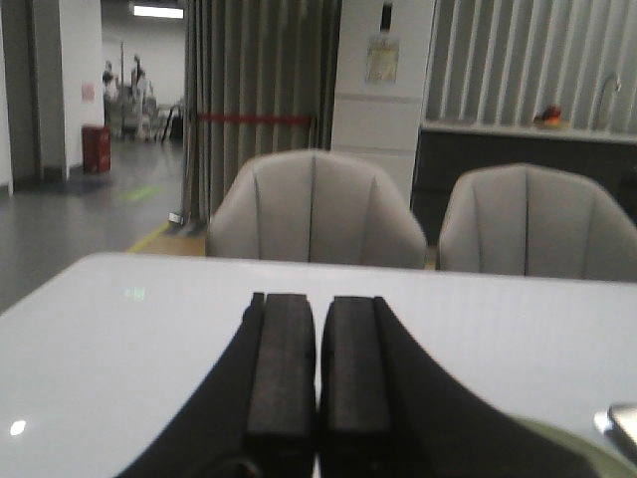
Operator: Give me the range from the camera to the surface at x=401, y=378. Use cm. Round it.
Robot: 8 centimeters.
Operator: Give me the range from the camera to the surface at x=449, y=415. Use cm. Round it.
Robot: 7 centimeters.
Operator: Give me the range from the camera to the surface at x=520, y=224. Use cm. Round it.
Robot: 118 centimeters.
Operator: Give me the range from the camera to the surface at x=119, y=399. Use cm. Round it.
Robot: 46 centimeters.
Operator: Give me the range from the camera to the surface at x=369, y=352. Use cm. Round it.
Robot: 9 centimeters.
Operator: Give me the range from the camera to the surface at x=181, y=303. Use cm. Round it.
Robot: 68 centimeters.
